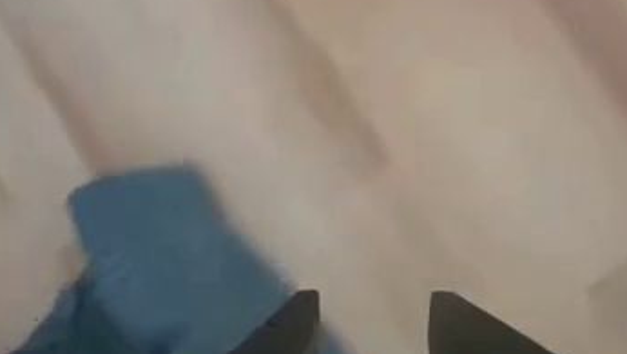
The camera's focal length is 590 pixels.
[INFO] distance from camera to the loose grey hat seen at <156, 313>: 246 millimeters
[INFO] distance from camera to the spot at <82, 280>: 316 millimeters
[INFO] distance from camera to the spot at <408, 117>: 309 millimeters
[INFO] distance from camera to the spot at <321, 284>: 303 millimeters
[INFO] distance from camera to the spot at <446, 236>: 298 millimeters
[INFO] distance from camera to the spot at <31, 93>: 339 millimeters
